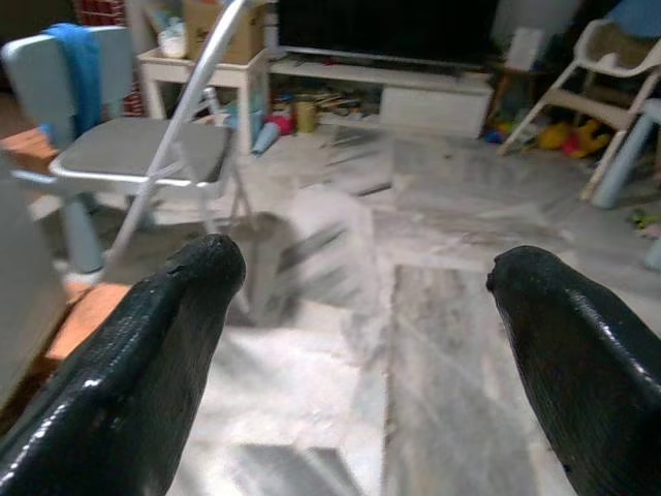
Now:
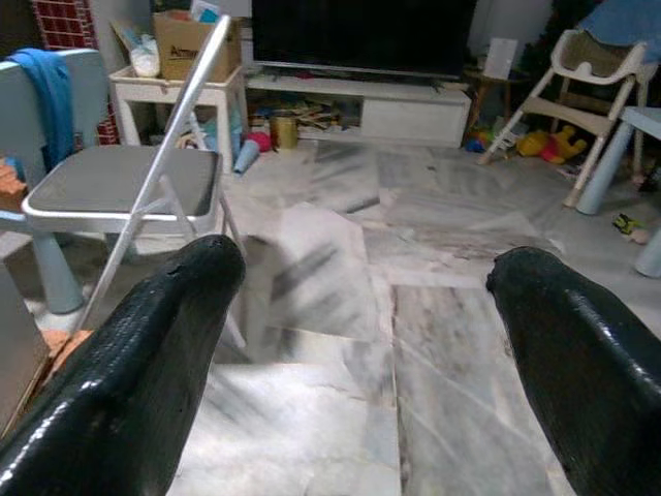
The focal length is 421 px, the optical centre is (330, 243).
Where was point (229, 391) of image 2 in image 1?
[232, 350]
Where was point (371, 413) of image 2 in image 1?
[363, 379]
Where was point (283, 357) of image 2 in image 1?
[285, 323]
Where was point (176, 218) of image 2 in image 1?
[188, 184]
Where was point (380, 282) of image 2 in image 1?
[384, 261]
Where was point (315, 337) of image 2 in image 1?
[317, 307]
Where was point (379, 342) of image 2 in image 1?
[378, 316]
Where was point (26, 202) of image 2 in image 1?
[53, 163]
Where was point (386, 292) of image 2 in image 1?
[389, 271]
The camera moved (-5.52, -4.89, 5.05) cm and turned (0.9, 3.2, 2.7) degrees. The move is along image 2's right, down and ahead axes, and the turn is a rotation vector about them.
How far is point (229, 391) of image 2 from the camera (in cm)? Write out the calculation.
Same point in image 1: (232, 350)
Lens distortion: small
Corrected for the turn = (232, 350) rotated by (-0.9, -3.2, -2.7) degrees = (212, 364)
Shift in y = 364 − 391 = -27 px
Pixels from centre = 364 − 243 = 121 px
Depth = (focal length × move down − pixels from centre × move ahead) / shift = (421 × (-4.89) − 121 × 5.05) / (-27) = (-2058.69 − 611.05) / (-27) = -2669.74 / (-27) = 98.9 cm
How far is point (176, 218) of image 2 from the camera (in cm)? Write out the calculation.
Same point in image 1: (188, 184)
Lens distortion: small
Corrected for the turn = (188, 184) rotated by (-0.9, -3.2, -2.7) degrees = (159, 197)
Shift in y = 197 − 218 = -21 px
Pixels from centre = 197 − 243 = -46 px
Depth = (focal length × move down − pixels from centre × move ahead) / shift = (421 × (-4.89) − (-46) × 5.05) / (-21) = (-2058.69 − (-232.3)) / (-21) = -1826.39 / (-21) = 87.0 cm
